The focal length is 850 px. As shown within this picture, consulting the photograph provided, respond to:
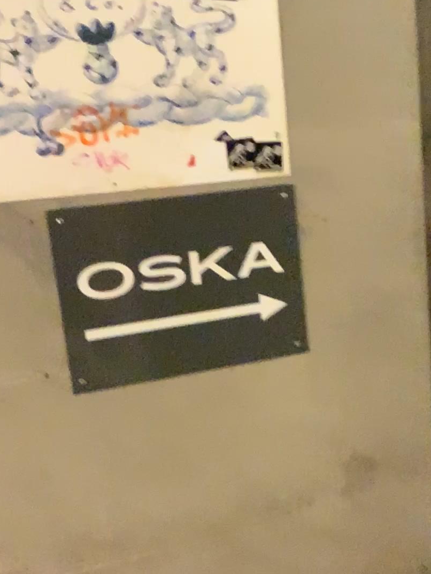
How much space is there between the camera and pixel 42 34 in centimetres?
175

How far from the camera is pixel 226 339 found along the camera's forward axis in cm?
194

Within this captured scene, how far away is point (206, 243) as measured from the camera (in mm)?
1897

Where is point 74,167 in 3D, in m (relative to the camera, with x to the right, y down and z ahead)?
(-0.29, -0.25, 1.80)

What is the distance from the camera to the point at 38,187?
70.2 inches

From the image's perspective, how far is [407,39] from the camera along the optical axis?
1.97 meters

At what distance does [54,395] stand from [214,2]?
90cm

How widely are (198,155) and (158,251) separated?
23 centimetres

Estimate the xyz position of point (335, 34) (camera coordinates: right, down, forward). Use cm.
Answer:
(27, -56, 192)

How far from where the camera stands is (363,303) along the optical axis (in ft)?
6.65

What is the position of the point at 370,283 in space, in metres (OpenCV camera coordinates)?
(0.37, -0.01, 2.03)

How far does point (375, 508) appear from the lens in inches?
83.1

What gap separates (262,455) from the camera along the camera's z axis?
200 cm

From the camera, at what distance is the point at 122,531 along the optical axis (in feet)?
6.31
